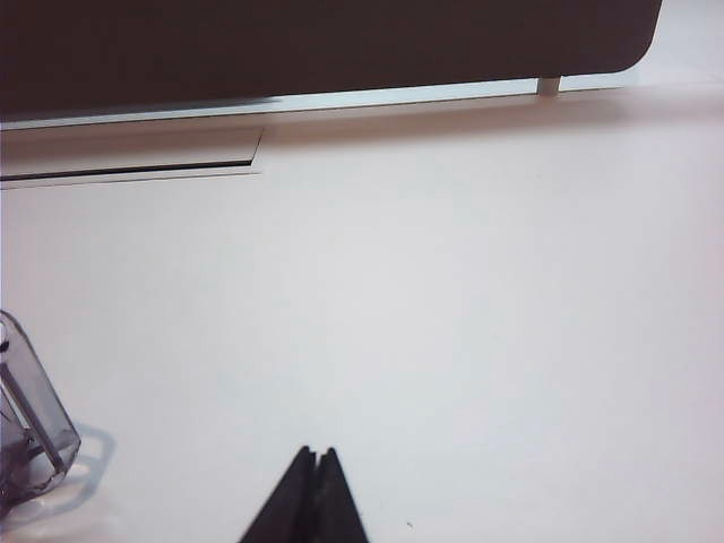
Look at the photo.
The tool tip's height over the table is 12.0 cm.
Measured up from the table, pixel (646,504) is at 0.0 cm.
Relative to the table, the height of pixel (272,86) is 3.2 cm.
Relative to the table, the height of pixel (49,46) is 9.0 cm.
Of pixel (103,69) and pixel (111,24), pixel (111,24) is higher.
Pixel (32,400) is 6.7 cm above the table.
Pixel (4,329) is 9.1 cm above the table.
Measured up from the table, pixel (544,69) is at 3.2 cm.
